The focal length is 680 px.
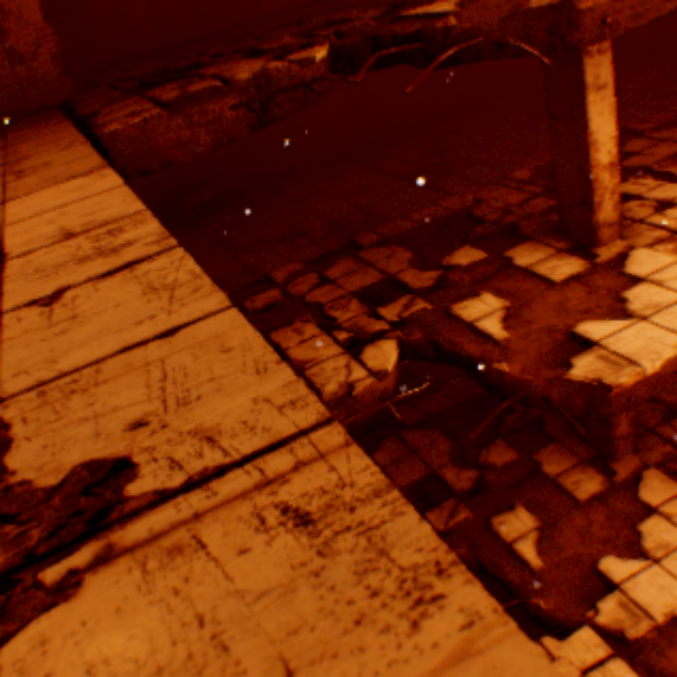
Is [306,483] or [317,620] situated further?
[306,483]

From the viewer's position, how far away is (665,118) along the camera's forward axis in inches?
436

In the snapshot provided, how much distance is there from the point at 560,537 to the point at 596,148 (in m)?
4.56

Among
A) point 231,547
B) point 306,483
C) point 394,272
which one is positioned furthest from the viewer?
point 394,272

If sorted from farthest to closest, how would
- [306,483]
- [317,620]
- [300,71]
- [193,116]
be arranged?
[300,71], [193,116], [306,483], [317,620]

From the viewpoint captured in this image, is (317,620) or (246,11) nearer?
(317,620)

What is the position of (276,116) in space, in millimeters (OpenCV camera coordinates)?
(-502, -1754, 5232)

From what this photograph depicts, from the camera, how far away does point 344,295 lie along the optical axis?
8.22m

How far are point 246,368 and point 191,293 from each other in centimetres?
46

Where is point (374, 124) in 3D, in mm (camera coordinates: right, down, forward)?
(728, -4634, 14515)

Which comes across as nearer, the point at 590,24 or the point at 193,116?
the point at 590,24

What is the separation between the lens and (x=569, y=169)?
7662 millimetres

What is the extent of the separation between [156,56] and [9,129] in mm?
4980

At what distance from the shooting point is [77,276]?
199 centimetres

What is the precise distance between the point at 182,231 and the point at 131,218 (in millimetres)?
10204

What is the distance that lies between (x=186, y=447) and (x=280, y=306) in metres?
7.57

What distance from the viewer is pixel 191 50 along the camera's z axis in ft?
32.4

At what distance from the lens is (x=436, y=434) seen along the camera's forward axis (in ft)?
34.7

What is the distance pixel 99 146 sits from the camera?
4878 millimetres

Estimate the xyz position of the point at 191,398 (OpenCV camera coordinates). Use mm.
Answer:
(-273, 105, 1238)

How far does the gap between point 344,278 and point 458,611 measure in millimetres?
7998

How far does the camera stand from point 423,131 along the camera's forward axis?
14308 mm

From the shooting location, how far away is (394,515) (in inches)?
34.7
